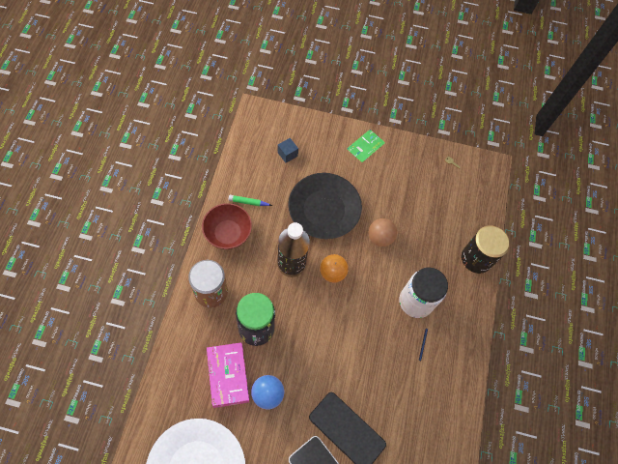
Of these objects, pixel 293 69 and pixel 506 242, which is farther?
pixel 293 69

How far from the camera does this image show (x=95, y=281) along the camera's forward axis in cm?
218.0

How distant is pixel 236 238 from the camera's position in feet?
4.345

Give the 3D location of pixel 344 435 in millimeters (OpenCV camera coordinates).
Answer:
(71, 410, 1163)

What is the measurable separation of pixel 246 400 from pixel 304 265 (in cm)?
31.4

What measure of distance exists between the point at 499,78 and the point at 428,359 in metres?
1.869

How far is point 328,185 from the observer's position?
139.0 cm

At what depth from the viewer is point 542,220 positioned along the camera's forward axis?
2416mm

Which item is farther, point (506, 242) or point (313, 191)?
point (313, 191)

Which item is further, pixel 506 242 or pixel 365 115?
pixel 365 115

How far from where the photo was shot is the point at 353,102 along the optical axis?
259.6 cm

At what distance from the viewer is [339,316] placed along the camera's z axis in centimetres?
127.0

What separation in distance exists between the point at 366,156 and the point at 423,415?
0.625 meters

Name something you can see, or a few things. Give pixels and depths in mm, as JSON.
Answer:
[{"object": "phone", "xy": [347, 430], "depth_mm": 1167}, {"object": "card", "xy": [366, 145], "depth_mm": 1454}, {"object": "can", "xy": [209, 283], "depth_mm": 1166}, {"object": "box", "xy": [227, 375], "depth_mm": 1170}]

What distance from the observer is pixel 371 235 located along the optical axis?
4.295 feet

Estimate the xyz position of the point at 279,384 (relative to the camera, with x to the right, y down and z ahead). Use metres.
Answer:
(-0.059, 0.305, 1.150)

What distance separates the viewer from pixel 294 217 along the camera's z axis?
52.72 inches

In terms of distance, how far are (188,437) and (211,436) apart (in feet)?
0.152
